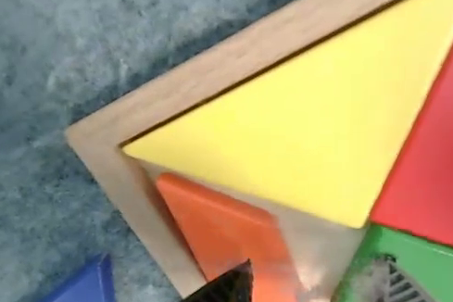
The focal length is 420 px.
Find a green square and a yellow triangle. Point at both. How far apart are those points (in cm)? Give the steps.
Green square: at (447, 271), depth ≈ 12.2 cm
Yellow triangle: at (308, 137), depth ≈ 10.6 cm
Difference across the image ≈ 5.6 cm
Depth difference = 12.2 − 10.6 = 1.6 cm
Distance = √(difference across the image² + depth difference²) = √(5.6² + 1.6²) = 5.8 cm
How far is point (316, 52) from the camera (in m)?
0.097
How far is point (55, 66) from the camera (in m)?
0.110
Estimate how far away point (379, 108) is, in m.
0.102
